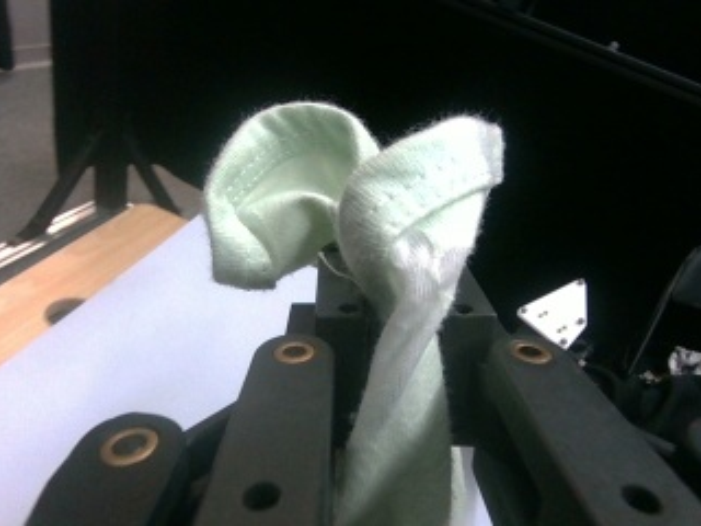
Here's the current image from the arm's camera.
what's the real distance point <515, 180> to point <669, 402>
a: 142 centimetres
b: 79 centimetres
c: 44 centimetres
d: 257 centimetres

b

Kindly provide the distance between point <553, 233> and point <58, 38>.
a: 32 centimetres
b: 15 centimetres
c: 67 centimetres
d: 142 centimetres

d

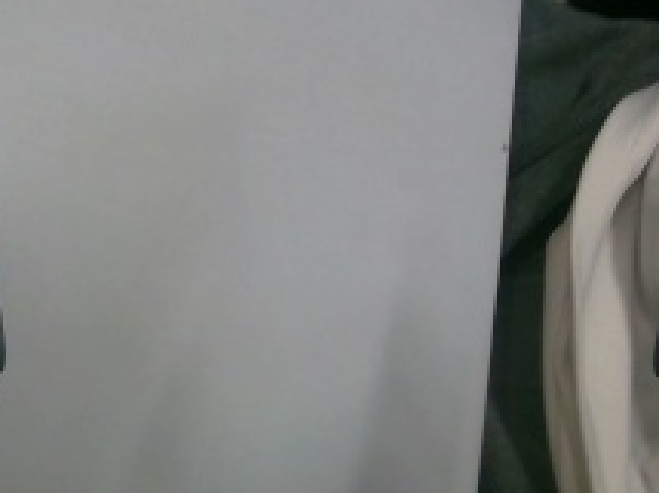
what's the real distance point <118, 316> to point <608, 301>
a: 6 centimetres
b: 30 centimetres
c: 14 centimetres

c

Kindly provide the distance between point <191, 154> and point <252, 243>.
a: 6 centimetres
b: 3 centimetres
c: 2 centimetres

b

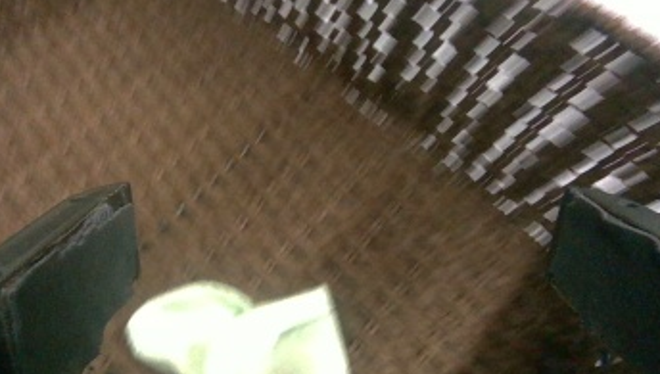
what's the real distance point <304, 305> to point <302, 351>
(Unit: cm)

2 centimetres

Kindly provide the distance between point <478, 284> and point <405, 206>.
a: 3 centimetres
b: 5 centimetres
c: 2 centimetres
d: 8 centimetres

b

